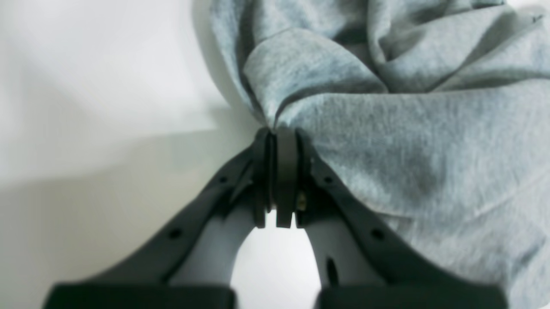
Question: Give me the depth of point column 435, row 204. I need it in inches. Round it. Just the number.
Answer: 5

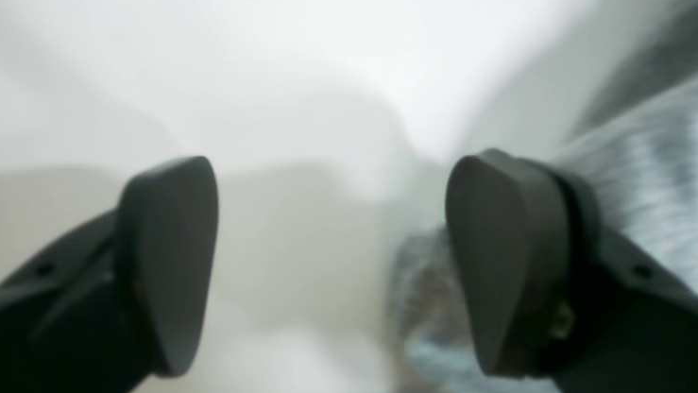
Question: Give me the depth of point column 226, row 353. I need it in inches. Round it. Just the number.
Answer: 6

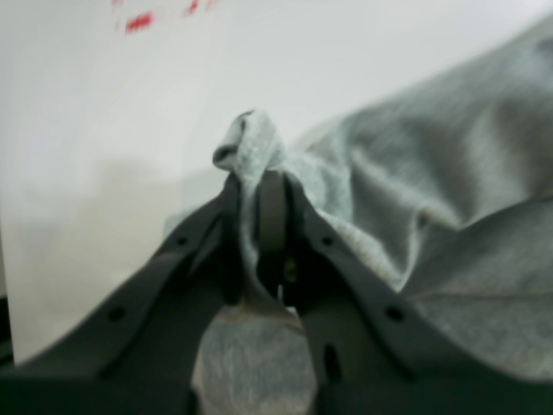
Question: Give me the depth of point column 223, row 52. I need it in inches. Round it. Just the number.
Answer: 8

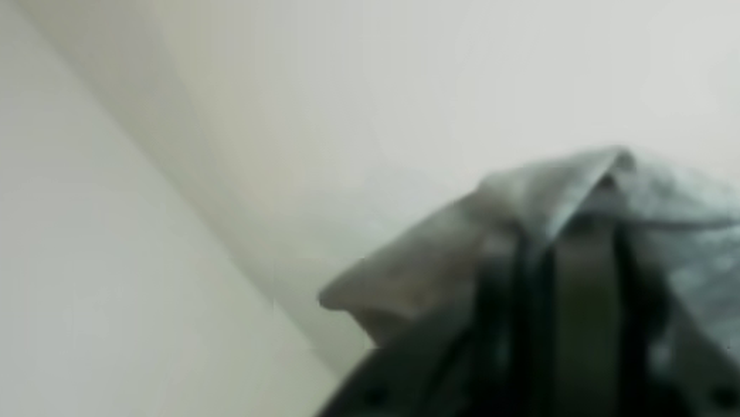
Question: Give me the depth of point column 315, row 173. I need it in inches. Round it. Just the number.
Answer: 26

